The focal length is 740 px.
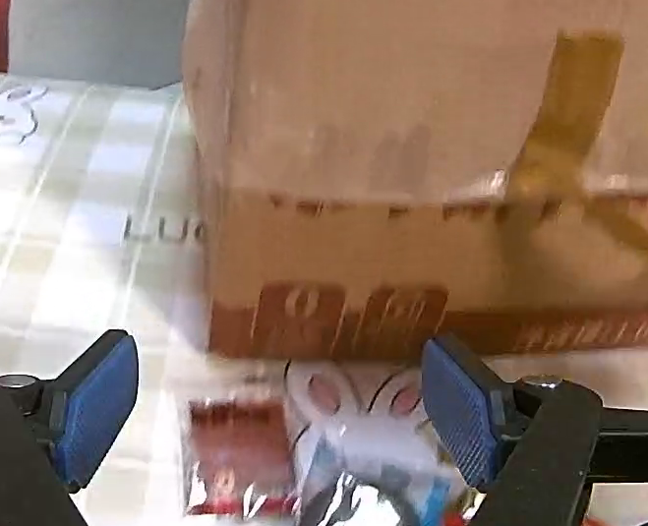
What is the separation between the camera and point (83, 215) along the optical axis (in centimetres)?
37.9

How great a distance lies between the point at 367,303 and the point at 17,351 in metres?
0.155

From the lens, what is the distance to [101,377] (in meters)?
0.114

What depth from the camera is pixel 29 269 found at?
0.343m

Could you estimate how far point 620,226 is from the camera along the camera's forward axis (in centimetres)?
29.5

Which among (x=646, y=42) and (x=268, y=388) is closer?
(x=646, y=42)

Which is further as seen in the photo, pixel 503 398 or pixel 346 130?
pixel 346 130

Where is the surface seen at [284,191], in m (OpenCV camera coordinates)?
(-0.014, -0.025, 0.259)

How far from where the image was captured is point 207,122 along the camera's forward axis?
0.904 ft

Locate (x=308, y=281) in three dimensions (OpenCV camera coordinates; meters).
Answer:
(-0.006, 0.007, 0.291)

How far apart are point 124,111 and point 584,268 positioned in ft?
1.004

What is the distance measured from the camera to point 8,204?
1.232 ft

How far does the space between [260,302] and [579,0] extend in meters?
0.168

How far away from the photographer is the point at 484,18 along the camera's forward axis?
0.728 ft

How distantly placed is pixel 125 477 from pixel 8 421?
0.653ft

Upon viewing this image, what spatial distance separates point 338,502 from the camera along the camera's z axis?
0.258 meters

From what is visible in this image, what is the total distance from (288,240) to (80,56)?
3.624ft

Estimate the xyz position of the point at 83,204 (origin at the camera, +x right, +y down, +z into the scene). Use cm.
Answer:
(-13.1, -3.1, 38.7)

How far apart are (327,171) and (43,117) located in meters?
0.269

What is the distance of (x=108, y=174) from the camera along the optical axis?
0.411 metres

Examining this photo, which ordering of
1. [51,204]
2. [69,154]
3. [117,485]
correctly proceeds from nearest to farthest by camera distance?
1. [117,485]
2. [51,204]
3. [69,154]

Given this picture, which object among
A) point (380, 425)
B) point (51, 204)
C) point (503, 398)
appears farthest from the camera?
point (51, 204)

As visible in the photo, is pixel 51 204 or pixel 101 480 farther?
pixel 51 204
